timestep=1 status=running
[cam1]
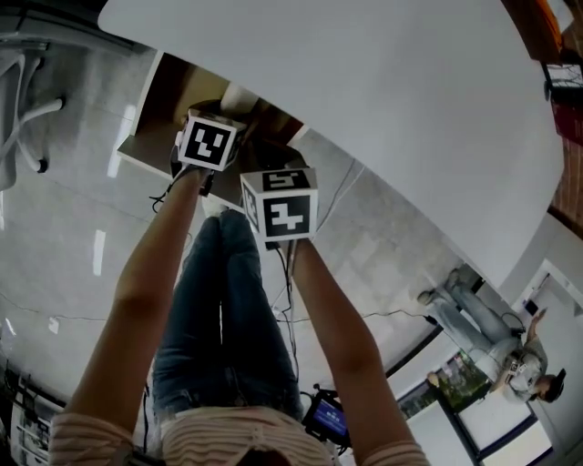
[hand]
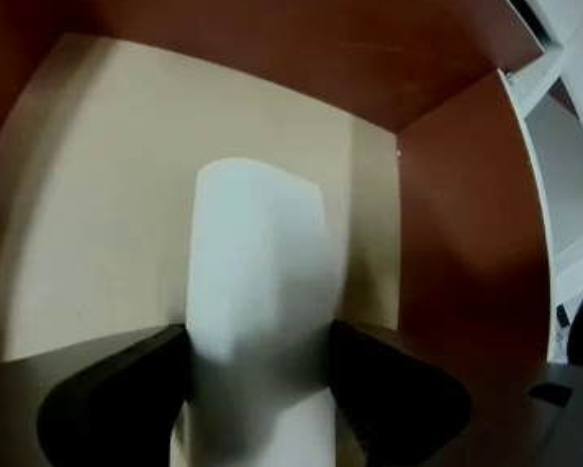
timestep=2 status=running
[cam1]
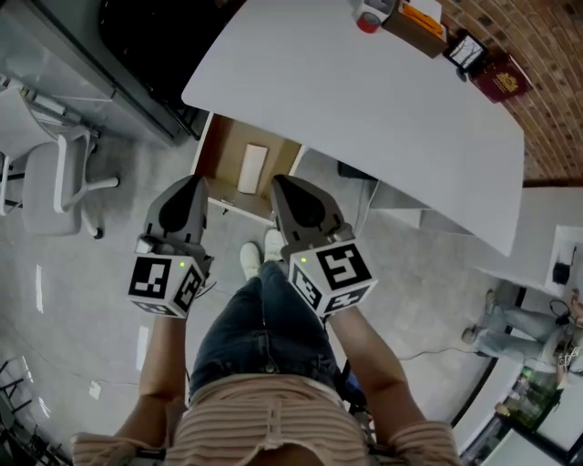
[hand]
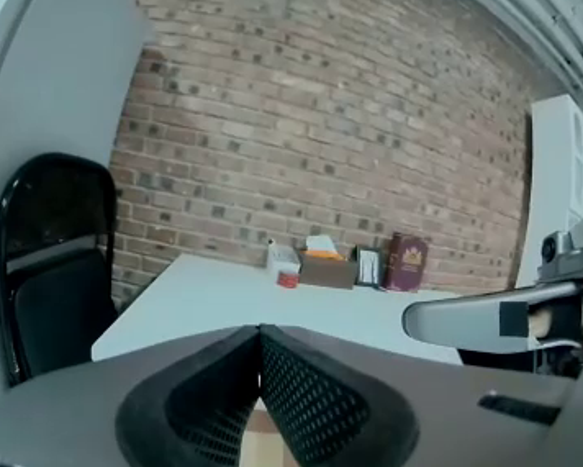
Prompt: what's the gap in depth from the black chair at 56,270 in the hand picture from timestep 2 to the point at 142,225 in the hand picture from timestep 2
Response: 35.7 cm.

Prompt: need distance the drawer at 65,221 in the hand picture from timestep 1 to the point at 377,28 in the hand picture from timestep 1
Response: 19.2 cm.

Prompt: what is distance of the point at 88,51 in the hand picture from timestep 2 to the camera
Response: 37.0 cm.

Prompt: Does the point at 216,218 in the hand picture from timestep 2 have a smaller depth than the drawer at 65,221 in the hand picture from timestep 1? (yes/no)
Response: No.

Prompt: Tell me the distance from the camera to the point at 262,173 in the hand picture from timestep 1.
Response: 9.6 cm.

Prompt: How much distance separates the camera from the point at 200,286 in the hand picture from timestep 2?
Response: 59.3 cm.

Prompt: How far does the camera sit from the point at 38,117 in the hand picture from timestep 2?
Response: 29.7 cm.

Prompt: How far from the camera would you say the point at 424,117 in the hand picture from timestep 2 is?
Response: 100.5 cm.

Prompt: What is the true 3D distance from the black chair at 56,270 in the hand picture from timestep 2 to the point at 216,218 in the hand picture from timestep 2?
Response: 52.1 cm.

